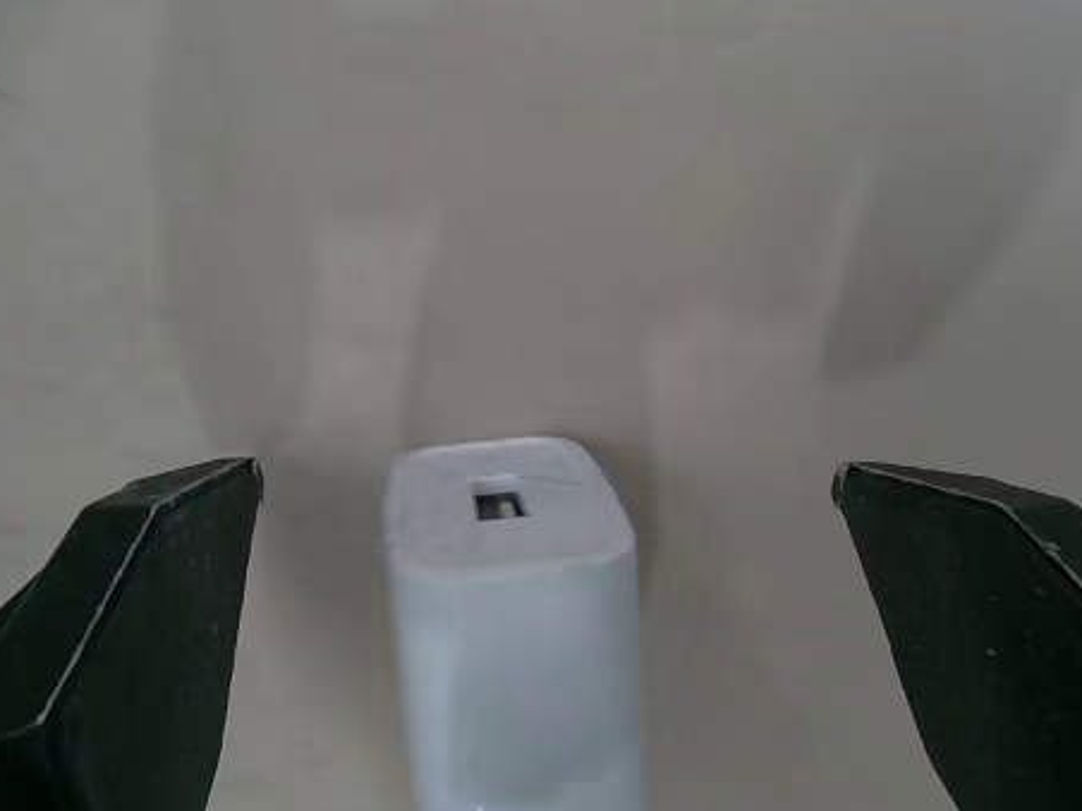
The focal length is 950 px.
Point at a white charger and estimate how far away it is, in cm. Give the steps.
Pixel: (515, 661)
Edges: (404, 700), (637, 679)
Apparent size = sqrt((637 - 404)^2 + (700 - 679)^2) = 234 px
True size ≈ 2.2 cm
Depth = focal length * true size / apparent size = 950 * 2.2 / 234 = 8.9 cm
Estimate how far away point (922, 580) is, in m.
0.09
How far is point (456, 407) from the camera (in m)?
0.11
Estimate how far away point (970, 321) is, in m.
0.12
